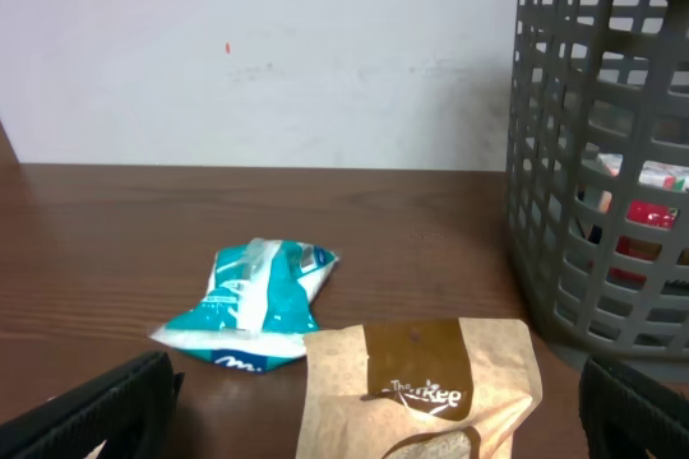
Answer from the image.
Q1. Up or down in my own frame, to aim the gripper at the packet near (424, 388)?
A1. down

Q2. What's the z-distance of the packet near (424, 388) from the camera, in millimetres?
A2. roughly 260mm

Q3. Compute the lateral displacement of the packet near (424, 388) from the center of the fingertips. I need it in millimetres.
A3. 36mm to the right

